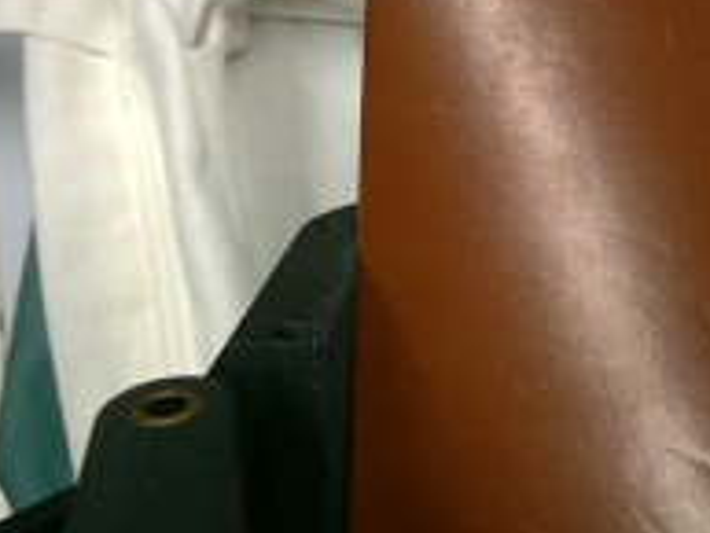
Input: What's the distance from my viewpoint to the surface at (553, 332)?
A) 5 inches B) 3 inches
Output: B)
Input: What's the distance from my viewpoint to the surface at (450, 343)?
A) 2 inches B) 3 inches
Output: B)
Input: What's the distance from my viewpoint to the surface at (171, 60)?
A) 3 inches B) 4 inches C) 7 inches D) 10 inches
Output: D)
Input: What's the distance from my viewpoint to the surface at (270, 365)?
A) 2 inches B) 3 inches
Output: B)
